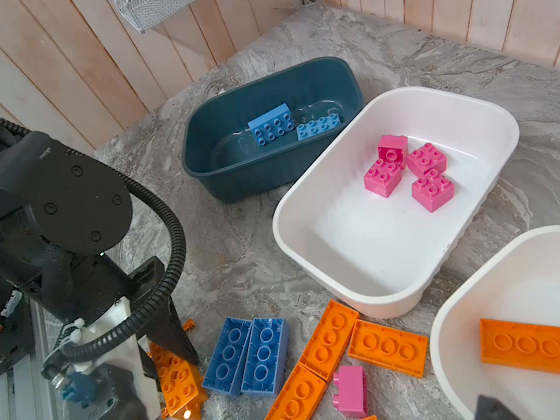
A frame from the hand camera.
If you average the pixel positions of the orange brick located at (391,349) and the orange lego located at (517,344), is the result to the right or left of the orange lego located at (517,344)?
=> left
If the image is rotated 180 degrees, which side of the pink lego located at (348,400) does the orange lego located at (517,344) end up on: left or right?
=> left
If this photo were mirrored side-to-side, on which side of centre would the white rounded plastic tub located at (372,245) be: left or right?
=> left
